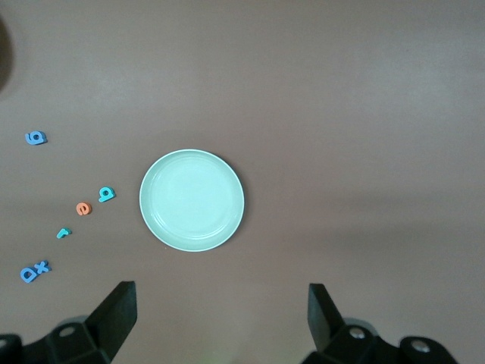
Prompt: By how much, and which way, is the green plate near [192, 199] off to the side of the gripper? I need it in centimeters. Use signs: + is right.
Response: -8.6

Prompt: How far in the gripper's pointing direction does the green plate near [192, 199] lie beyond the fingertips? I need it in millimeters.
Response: 412

